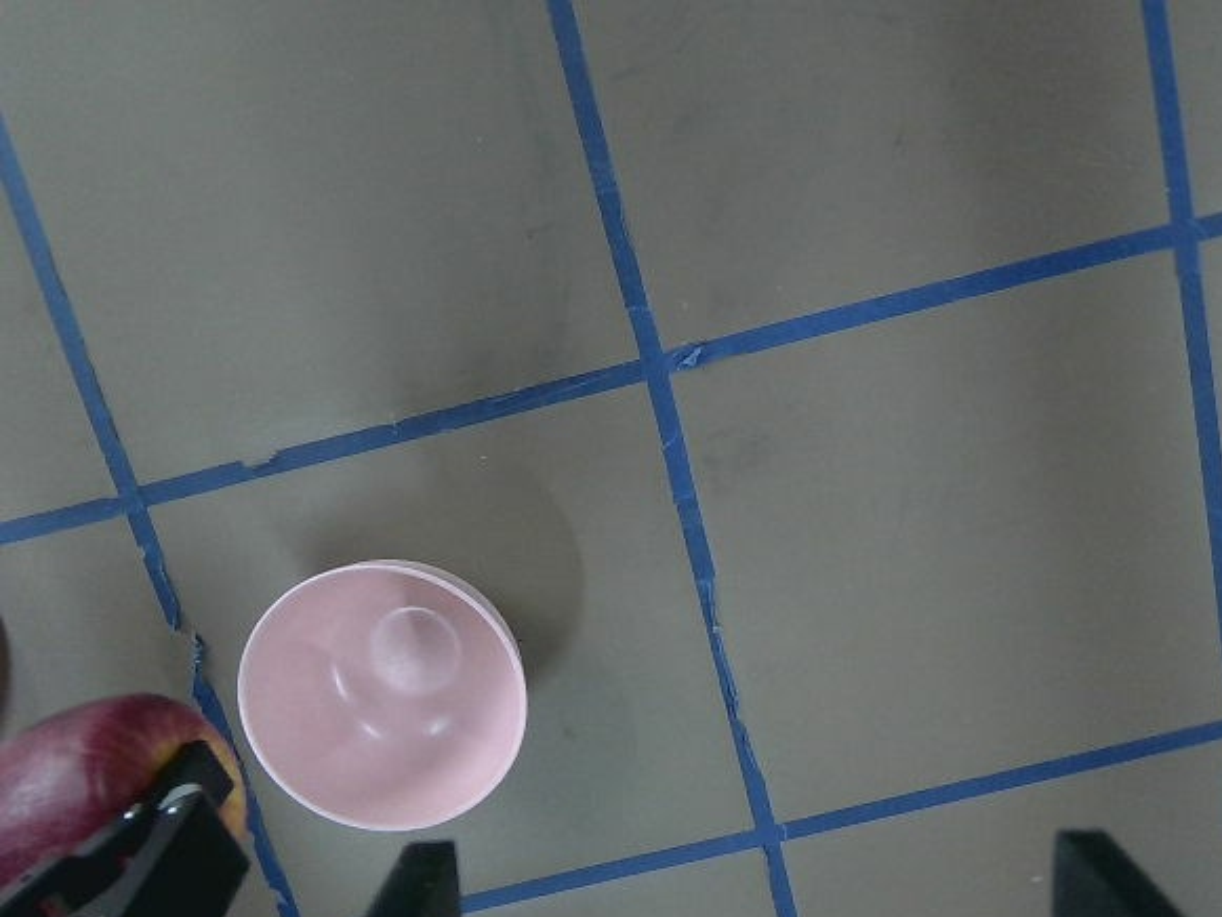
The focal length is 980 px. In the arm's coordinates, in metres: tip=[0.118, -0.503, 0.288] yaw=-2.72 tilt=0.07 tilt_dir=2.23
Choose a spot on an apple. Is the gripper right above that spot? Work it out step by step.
Apple: at (87, 762)
Spot straight below the gripper: (697, 527)
Error right in the image ≈ -0.187 m
Error up in the image ≈ -0.035 m
Image right, in the arm's axes = (cos(yaw), sin(yaw)) = (cos(-2.72), sin(-2.72)) = (-0.912, -0.409)
Image up, in the arm's axes = (-sin(yaw), cos(yaw)) = (0.409, -0.912)
Move = error right × image right + error up × image up = -0.187 × (-0.912, -0.409) + (-0.035) × (0.409, -0.912) = (0.156, 0.108) m
Goal = tip + move = (0.118, -0.503) + (0.156, 0.108) = (0.274, -0.395) m
Distance to move = √(0.156² + 0.108²) = 0.190 m
Lined up (within 0.02 m)? 0.190 ≥ 0.02, so no
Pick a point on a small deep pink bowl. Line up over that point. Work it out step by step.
Small deep pink bowl: at (381, 671)
Spot straight below the gripper: (697, 527)
Error right in the image ≈ -0.151 m
Error up in the image ≈ -0.067 m
Image right, in the arm's axes = (cos(yaw), sin(yaw)) = (cos(-2.72), sin(-2.72)) = (-0.912, -0.409)
Image up, in the arm's axes = (-sin(yaw), cos(yaw)) = (0.409, -0.912)
Move = error right × image right + error up × image up = -0.151 × (-0.912, -0.409) + (-0.067) × (0.409, -0.912) = (0.110, 0.123) m
Goal = tip + move = (0.118, -0.503) + (0.110, 0.123) = (0.228, -0.380) m
Distance to move = √(0.110² + 0.123²) = 0.165 m
Lined up already (within 0.02 m)? 0.165 ≥ 0.02, so no
